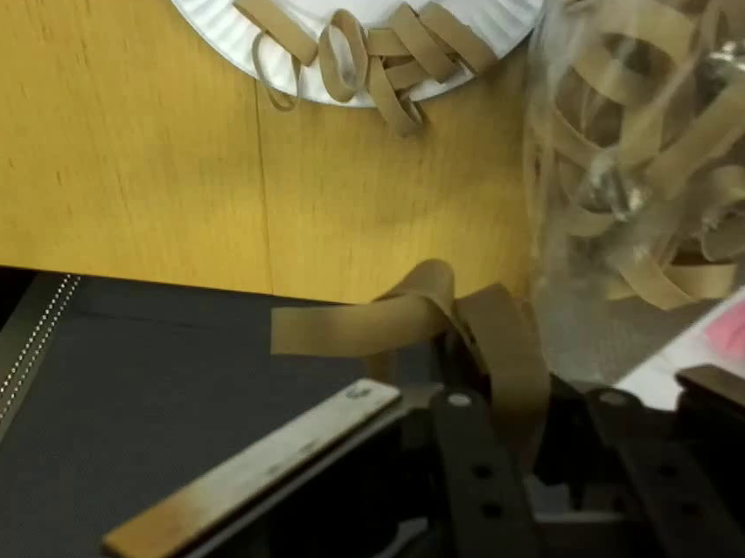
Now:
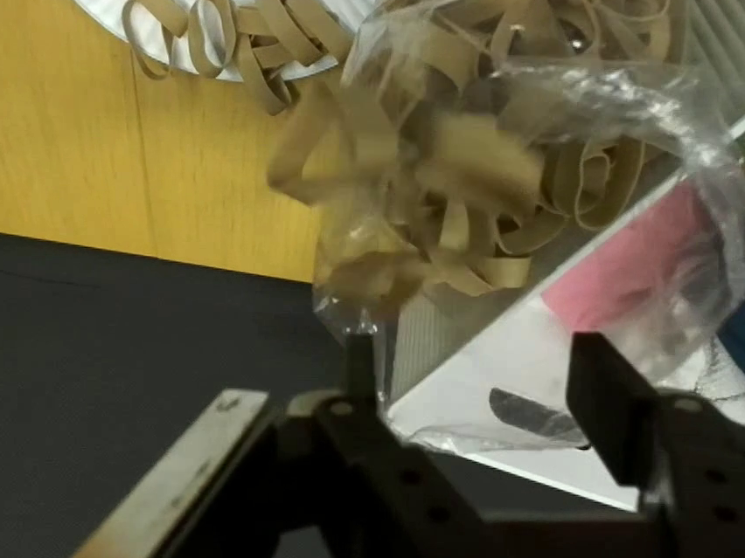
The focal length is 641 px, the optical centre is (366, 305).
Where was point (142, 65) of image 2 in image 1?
[269, 98]
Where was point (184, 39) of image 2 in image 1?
[314, 67]
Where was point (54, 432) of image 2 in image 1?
[181, 476]
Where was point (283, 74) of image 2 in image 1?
[412, 95]
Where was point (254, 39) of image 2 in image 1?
[385, 61]
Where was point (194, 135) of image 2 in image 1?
[315, 167]
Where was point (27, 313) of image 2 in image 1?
[148, 356]
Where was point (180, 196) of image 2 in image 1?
[299, 230]
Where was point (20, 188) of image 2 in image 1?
[142, 232]
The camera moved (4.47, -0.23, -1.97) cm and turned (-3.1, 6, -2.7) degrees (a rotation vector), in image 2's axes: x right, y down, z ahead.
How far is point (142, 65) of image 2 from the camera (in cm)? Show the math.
In image 1: (269, 98)
Lens distortion: small
With the camera's turn undone = (269, 98) rotated by (3.1, -6, 2.7) degrees = (208, 48)
Shift in x = 208 - 142 = 66 px
Pixels from centre = 208 - 366 = -158 px
Depth = (focal length × move right - pixels from centre × move ahead) / shift = (641 × 4.47 - (-158) × (-1.97)) / 66 = (2865.27 - 311.26) / 66 = 2554.01 / 66 = 38.7 cm
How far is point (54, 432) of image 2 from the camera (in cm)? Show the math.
In image 1: (181, 476)
Lens distortion: small
With the camera's turn undone = (181, 476) rotated by (3.1, -6, 2.7) degrees = (101, 434)
Shift in x = 101 - 54 = 47 px
Pixels from centre = 101 - 366 = -265 px
Depth = (focal length × move right - pixels from centre × move ahead) / shift = (641 × 4.47 - (-265) × (-1.97)) / 47 = (2865.27 - 522.05) / 47 = 2343.22 / 47 = 49.9 cm
